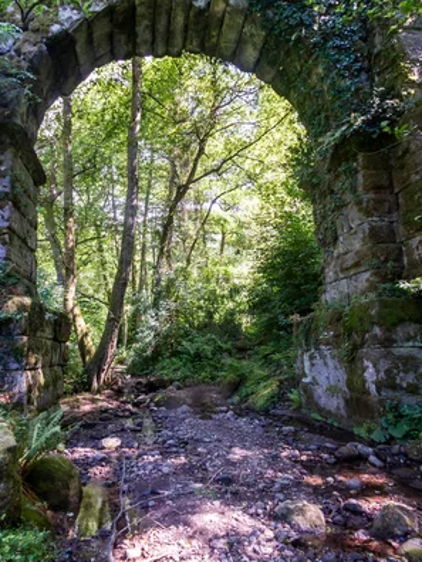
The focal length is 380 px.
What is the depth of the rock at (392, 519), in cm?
212.7
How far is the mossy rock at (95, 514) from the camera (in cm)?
245.7
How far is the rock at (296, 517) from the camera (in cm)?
226.0
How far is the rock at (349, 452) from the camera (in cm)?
328.5
